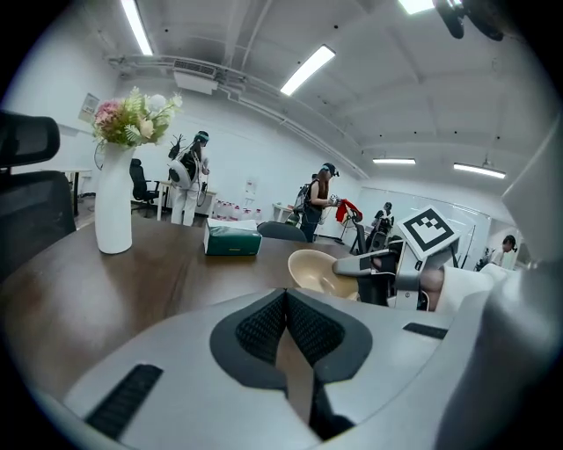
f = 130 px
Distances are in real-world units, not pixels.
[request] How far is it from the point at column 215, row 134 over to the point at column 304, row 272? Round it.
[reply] about 337 cm
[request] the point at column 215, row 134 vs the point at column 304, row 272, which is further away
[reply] the point at column 215, row 134
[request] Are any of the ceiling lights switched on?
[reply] Yes, several ceiling lights are on.
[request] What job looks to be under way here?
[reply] A gripper seems to be handling a bowl at the table.
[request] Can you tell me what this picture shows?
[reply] A fisheye view from a gripper shows a brown table with a vase of flowers, a green and white box and a cream bowl, with several people wearing headgear in a bright white room behind it.
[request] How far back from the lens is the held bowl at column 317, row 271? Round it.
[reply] about 24 cm
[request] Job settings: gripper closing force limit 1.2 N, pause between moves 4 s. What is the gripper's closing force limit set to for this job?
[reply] 1.2 N
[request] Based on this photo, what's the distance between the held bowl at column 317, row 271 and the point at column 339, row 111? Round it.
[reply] about 419 cm
